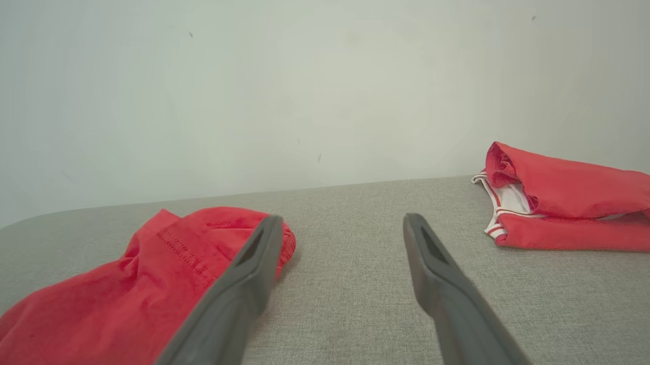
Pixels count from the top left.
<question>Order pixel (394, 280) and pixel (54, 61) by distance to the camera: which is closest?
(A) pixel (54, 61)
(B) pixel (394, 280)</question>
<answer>(B)</answer>
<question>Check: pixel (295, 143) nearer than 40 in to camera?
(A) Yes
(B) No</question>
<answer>(A)</answer>
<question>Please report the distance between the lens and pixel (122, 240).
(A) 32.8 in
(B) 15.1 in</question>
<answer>(B)</answer>
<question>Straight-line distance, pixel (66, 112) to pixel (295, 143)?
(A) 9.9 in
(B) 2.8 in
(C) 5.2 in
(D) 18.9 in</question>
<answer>(D)</answer>
